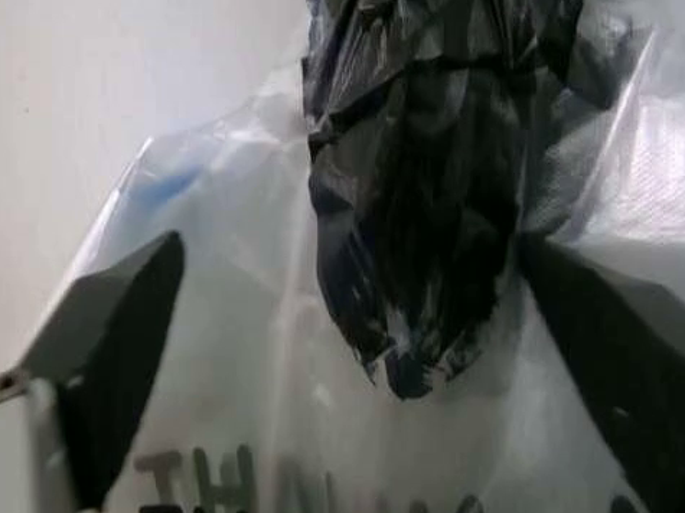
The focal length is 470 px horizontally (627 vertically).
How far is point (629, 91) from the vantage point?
4.15 inches

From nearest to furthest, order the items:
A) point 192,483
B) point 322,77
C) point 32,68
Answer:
point 322,77
point 192,483
point 32,68

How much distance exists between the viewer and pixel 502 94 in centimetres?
10.6

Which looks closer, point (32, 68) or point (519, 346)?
point (519, 346)

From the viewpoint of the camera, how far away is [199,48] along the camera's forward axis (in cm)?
17.8

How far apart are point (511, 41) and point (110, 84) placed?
0.17m

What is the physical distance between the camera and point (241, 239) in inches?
5.91

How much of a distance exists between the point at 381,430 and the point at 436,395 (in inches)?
0.75

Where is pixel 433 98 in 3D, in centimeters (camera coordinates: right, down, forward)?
(2.0, -2.7, 10.7)

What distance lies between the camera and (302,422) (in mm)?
148

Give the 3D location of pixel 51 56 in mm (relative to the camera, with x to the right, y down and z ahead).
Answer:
(-141, -72, 212)

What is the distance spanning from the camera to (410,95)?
107mm

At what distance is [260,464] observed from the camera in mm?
159

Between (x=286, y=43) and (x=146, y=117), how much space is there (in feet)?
0.24

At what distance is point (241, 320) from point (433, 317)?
0.07m

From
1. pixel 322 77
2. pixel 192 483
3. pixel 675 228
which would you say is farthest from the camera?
pixel 192 483

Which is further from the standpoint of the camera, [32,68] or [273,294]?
[32,68]

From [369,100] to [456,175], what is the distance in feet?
0.08

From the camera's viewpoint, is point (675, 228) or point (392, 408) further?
point (392, 408)

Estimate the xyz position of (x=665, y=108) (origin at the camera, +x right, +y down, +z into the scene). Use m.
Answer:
(0.068, -0.023, 0.104)

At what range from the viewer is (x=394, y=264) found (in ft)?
0.38

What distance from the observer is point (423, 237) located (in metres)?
0.11
